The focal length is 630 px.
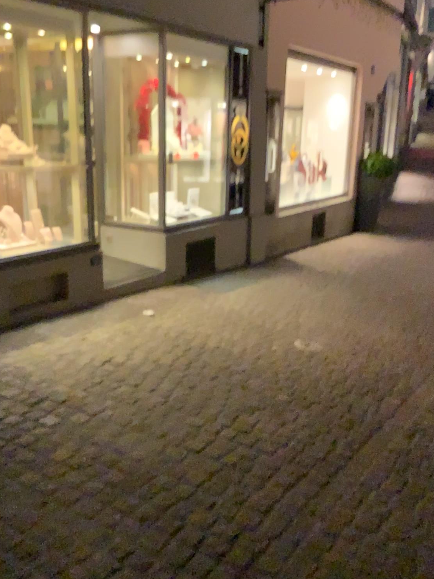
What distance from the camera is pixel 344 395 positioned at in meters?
3.81

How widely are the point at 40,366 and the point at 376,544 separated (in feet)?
7.47

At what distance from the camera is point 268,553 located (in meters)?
2.24

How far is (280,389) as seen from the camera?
379 centimetres

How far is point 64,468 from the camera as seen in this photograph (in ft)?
8.76

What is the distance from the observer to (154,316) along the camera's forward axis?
196 inches

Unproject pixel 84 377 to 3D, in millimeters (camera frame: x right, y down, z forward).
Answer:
(-779, 521, 3678)

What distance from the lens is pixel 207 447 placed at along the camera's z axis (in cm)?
298

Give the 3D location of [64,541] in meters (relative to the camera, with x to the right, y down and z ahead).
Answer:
(-0.54, 0.89, 2.19)

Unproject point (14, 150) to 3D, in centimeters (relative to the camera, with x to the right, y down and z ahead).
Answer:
(-154, -106, 476)

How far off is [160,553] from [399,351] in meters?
3.04

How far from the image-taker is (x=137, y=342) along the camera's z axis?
436 cm

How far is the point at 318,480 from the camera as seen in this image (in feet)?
9.12

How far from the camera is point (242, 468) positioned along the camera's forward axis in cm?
283
